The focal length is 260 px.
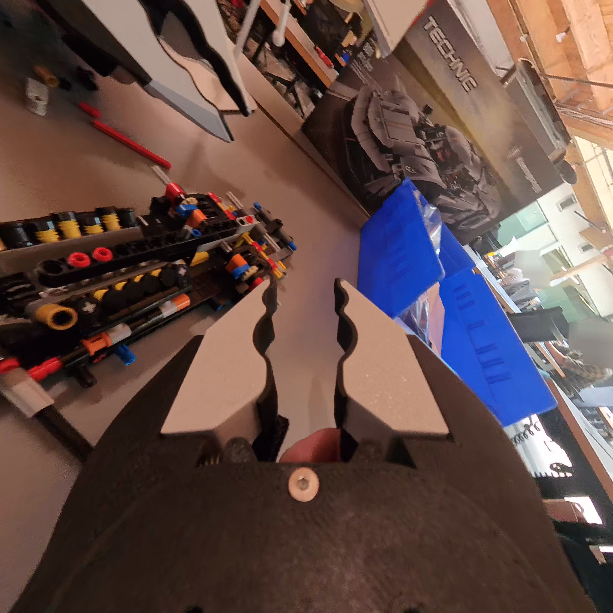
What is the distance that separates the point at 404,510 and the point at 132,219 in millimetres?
149

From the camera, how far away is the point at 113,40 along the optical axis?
0.143 meters

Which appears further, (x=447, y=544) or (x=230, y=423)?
(x=230, y=423)

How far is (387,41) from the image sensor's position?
274mm

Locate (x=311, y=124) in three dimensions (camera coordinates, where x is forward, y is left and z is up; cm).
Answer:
(49.5, -1.0, 35.0)

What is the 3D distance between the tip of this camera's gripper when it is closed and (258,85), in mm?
491

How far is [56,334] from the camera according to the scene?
0.305 ft

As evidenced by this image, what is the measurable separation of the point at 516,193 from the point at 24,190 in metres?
0.599

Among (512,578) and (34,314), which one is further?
(34,314)

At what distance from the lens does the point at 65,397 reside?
0.100 m

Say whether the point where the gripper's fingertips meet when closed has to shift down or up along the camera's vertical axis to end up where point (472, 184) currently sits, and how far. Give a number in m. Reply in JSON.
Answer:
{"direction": "up", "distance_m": 0.199}

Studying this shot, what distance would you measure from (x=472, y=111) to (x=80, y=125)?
0.509 meters

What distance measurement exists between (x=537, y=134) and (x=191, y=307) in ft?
2.814

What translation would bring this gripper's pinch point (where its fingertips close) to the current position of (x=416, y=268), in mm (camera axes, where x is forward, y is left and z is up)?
(80, -99, 20)

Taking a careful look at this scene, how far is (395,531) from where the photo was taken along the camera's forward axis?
0.044m

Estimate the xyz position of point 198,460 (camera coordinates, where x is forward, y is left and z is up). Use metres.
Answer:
(0.057, 0.024, -0.034)

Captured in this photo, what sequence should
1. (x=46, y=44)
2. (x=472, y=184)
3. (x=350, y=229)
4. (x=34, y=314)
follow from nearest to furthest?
(x=34, y=314) < (x=46, y=44) < (x=350, y=229) < (x=472, y=184)

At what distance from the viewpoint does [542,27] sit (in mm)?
4495

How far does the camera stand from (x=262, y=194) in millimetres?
282

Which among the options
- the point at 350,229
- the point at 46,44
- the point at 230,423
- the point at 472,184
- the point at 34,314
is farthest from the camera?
the point at 472,184

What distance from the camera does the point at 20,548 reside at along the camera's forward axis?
0.078m

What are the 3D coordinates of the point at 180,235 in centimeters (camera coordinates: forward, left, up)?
(13.3, 6.5, 3.7)

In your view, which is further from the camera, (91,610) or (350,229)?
(350,229)

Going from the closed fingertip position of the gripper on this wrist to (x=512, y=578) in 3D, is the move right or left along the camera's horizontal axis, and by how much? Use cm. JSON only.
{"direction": "right", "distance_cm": 3.1}

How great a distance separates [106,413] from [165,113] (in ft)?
0.850

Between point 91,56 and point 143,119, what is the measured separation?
0.052 m

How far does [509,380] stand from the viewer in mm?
305
